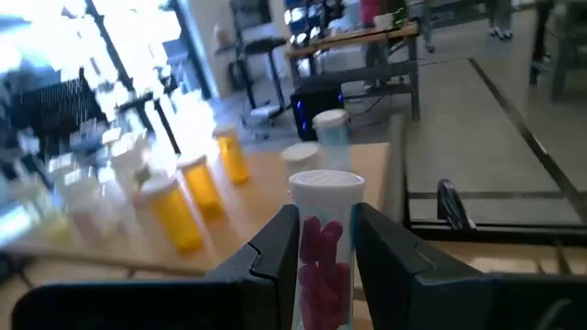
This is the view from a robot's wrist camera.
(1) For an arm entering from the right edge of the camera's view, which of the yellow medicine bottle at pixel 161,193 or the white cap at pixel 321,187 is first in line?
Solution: the white cap
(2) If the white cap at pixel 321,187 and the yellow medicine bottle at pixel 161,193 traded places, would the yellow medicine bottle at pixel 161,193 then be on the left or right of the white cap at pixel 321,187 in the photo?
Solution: right
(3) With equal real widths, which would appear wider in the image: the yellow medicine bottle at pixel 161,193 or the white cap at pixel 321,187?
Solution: the white cap
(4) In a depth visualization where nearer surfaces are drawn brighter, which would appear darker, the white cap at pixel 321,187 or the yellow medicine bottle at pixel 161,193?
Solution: the yellow medicine bottle
